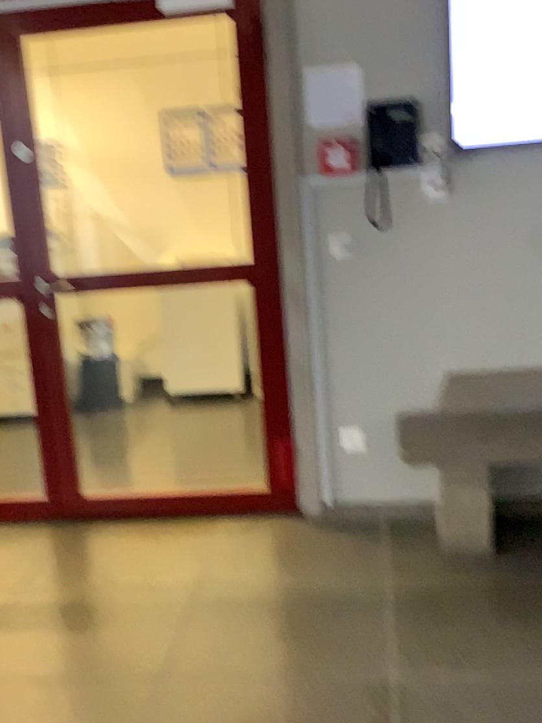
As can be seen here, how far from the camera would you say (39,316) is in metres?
4.39

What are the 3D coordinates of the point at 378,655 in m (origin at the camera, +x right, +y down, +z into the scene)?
(0.33, 0.90, 3.17)

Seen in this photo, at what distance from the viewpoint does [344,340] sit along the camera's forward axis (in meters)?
4.18

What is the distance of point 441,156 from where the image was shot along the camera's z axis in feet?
13.0

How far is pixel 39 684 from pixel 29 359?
5.50 feet

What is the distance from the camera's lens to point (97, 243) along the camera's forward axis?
443 cm

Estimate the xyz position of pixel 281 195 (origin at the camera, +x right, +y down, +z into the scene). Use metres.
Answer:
(0.04, -0.66, 4.15)

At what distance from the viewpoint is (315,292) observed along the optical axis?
4.15 metres

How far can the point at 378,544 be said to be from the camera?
4149mm

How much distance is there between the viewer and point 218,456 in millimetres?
4644

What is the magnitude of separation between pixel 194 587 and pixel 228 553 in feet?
1.23

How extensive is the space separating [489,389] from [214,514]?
1307 mm

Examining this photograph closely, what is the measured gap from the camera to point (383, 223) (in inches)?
161

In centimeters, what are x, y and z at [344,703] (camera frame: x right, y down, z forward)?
(21, 97, 292)

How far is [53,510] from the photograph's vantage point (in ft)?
14.8
